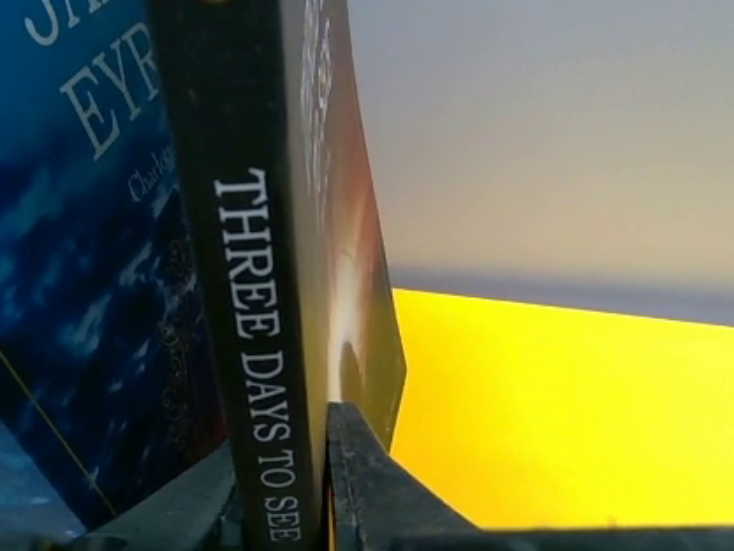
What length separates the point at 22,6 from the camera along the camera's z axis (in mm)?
102

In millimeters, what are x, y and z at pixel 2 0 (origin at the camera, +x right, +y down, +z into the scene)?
(-52, -39, 98)

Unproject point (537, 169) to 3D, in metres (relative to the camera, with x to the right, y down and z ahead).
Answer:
(0.064, -0.039, 0.268)

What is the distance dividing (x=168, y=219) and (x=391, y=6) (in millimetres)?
131

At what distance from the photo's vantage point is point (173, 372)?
13.6 cm

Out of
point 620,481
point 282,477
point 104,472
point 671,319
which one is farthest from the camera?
point 671,319

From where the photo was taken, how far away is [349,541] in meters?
0.076

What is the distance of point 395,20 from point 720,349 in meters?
0.185

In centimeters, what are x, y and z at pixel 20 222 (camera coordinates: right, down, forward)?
(-5.0, -0.8, 9.7)

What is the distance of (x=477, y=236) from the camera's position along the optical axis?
11.42 inches

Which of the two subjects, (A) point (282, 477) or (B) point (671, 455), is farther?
(B) point (671, 455)

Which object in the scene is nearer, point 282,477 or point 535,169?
point 282,477

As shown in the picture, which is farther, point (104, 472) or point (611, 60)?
point (611, 60)

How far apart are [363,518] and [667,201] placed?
23.1 cm

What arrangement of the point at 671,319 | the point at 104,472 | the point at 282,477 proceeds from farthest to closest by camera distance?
the point at 671,319 → the point at 104,472 → the point at 282,477

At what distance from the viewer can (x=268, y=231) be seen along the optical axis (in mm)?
62

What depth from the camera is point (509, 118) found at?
0.255 meters

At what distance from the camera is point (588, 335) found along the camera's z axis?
0.289 metres

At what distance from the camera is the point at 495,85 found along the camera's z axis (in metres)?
0.248

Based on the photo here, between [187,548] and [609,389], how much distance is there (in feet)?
0.742

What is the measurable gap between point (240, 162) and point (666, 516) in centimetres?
21.9

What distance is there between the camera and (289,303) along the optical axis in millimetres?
67
